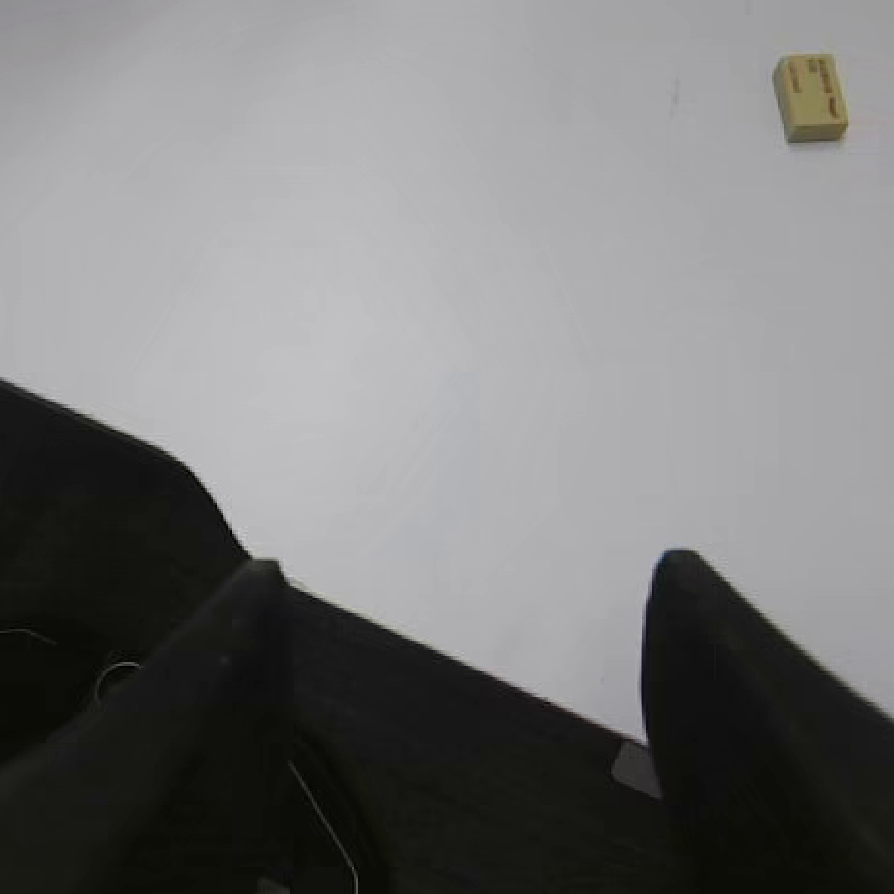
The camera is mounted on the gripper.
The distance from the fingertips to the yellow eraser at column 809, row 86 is 314 mm.
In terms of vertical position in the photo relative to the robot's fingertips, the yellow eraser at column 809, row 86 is further up.
